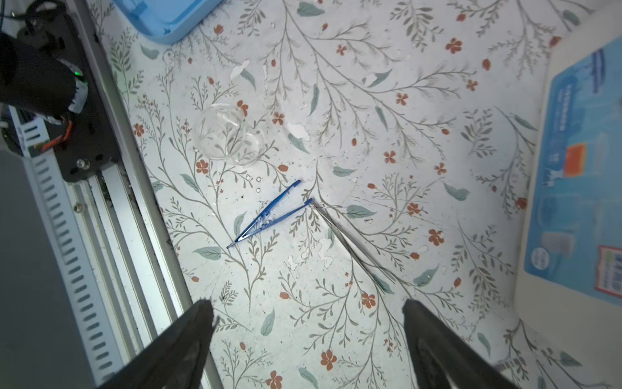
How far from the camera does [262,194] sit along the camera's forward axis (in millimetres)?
248

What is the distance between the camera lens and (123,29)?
27.3 centimetres

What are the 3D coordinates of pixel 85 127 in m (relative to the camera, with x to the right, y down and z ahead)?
(-0.266, -0.068, 0.257)

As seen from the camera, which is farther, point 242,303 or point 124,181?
point 124,181

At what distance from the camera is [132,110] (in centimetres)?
26.6

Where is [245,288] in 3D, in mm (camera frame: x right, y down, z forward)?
(-72, 105, 244)

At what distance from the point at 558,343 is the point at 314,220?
0.205 m

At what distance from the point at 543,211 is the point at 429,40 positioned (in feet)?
0.651

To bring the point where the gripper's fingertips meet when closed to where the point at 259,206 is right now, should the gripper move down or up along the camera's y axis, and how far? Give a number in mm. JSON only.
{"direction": "up", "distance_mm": 32}

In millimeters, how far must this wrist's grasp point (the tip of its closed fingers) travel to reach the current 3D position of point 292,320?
168

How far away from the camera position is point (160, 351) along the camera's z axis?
6.5 cm

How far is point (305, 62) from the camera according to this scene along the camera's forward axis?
252mm

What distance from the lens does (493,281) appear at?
0.737ft

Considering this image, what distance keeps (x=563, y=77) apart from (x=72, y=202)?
1.771ft

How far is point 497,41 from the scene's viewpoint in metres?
0.237

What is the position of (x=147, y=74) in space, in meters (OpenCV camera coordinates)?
(-0.199, -0.132, 0.267)

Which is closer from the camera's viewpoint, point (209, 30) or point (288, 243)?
point (288, 243)

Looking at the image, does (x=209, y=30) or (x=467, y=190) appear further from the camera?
(x=209, y=30)

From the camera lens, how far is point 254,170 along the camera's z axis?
0.250m

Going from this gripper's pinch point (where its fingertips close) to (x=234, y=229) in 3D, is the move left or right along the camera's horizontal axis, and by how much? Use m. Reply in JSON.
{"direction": "left", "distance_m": 0.084}

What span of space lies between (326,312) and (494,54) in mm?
321

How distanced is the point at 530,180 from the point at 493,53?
135 mm

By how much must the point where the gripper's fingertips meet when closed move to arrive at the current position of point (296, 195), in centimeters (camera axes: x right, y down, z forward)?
(-1.3, -4.3, 15.1)

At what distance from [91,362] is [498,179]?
19.56 inches

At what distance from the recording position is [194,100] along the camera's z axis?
0.261m
